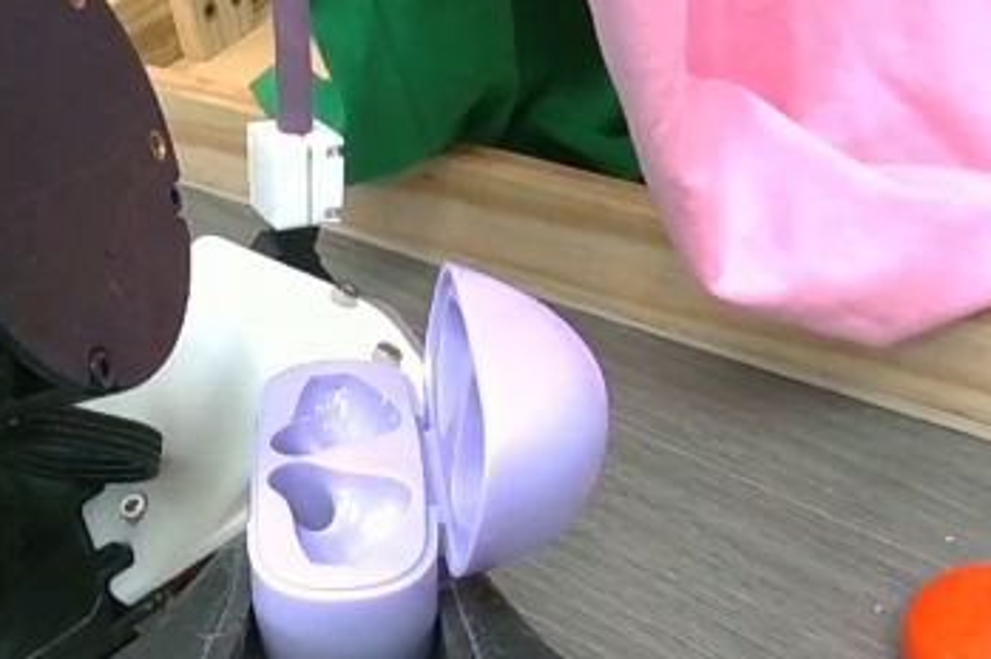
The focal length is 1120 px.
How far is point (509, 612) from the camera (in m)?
0.12
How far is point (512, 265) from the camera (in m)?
0.43
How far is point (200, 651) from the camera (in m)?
0.11
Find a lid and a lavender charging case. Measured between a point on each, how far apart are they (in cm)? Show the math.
Lid: at (521, 410), depth ≈ 11.0 cm
Lavender charging case: at (381, 481), depth ≈ 11.9 cm
Gap in the image plane ≈ 1.5 cm
Depth gap = 11.9 - 11.0 = 0.9 cm
Distance = √(gap in the image plane² + depth gap²) = √(1.5² + 0.9²) = 1.7 cm
